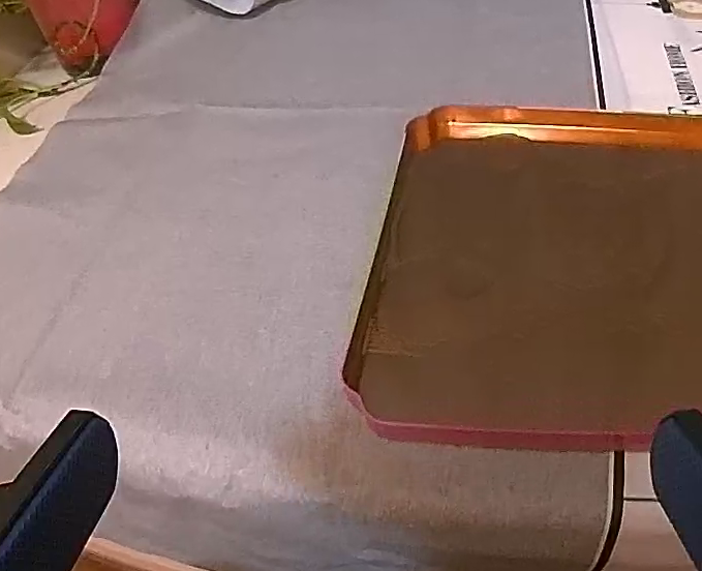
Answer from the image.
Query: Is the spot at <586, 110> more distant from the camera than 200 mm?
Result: Yes.
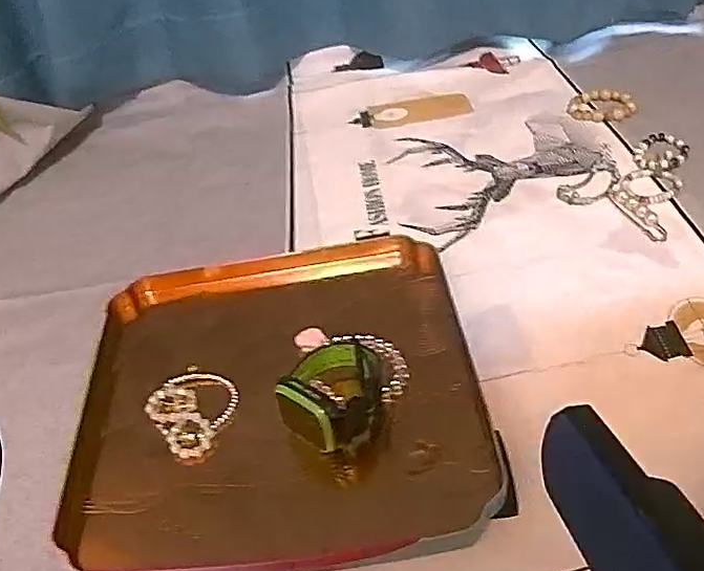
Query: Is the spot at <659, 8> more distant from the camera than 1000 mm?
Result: No.
